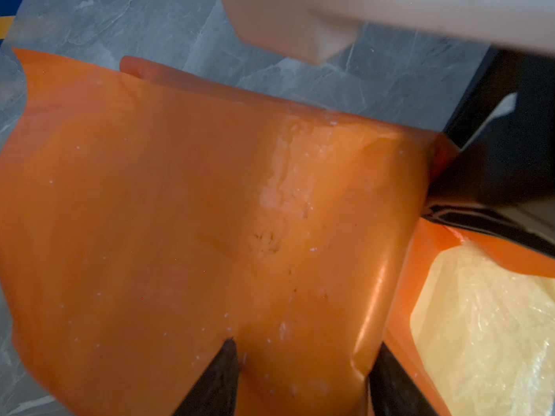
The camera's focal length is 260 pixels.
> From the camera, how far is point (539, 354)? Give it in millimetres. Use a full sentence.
Point (539, 354) sits 119 mm from the camera.
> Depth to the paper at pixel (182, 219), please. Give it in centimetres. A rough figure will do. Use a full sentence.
The camera is separated from the paper at pixel (182, 219) by 12 cm.
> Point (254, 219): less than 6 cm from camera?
Nope
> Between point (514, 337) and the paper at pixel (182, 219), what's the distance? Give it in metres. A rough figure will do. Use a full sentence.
Measured point to point, point (514, 337) and the paper at pixel (182, 219) are 0.17 m apart.
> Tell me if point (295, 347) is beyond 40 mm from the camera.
Yep
